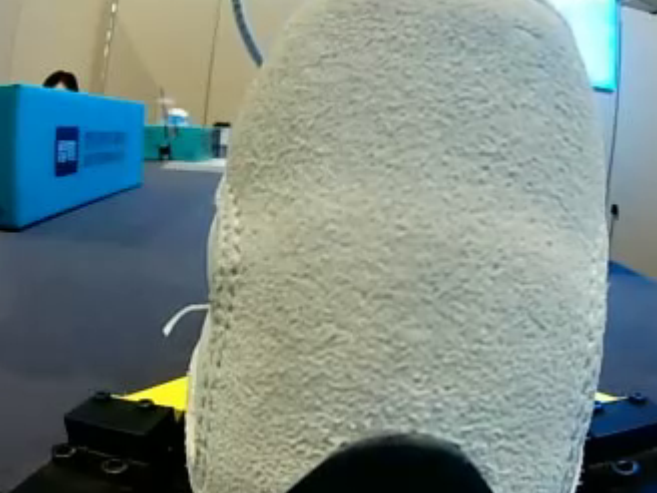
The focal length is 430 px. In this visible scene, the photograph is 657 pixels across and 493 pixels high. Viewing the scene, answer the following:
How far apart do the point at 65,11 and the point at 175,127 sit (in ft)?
4.43

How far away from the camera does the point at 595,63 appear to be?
4.176 ft

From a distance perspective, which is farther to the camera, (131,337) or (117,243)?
(117,243)

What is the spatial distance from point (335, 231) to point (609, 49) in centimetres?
175.9

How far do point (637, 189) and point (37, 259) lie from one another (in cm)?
266.2

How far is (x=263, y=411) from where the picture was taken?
0.05m

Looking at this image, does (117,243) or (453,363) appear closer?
(453,363)

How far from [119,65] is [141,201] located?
7.741 ft

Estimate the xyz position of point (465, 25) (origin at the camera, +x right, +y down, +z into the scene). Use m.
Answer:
(0.019, -0.031, 0.052)

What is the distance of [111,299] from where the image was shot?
9.26 inches

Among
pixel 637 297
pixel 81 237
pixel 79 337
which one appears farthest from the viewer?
pixel 81 237

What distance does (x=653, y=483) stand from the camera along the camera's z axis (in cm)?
4.5

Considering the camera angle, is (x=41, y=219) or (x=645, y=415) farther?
(x=41, y=219)

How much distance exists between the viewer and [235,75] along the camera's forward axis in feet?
7.31

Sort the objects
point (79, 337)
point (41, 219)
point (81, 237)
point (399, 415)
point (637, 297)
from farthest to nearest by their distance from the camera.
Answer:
point (41, 219) → point (81, 237) → point (637, 297) → point (79, 337) → point (399, 415)

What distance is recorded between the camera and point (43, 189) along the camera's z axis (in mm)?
376

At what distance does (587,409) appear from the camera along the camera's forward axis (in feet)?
0.17

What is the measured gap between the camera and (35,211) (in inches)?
14.34

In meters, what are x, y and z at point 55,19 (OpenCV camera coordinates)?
(-1.722, -1.319, 1.913)

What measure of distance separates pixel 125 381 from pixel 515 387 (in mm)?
162

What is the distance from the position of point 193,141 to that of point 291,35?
6.125 ft

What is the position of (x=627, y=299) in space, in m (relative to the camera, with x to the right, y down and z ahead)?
(0.247, 0.050, 0.288)

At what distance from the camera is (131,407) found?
7.5 centimetres
